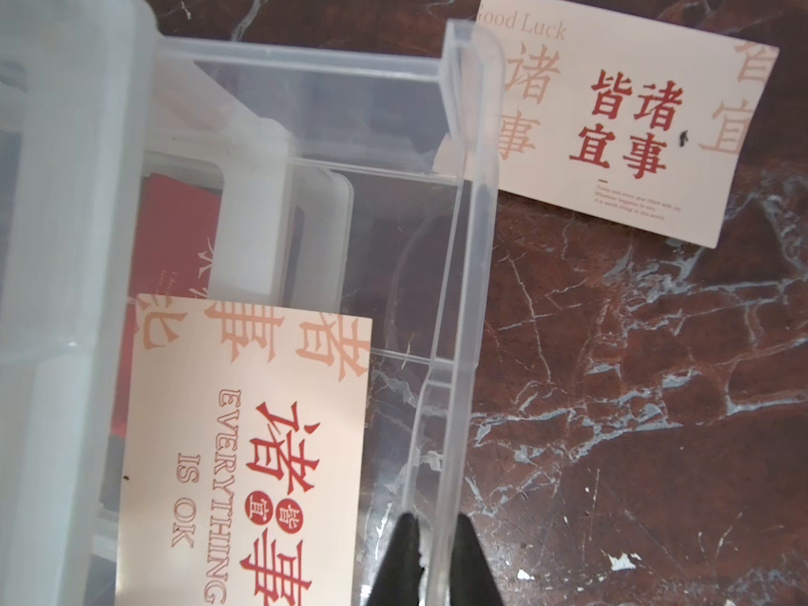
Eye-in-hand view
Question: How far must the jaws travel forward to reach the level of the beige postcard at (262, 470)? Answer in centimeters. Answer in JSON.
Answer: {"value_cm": 4.0}

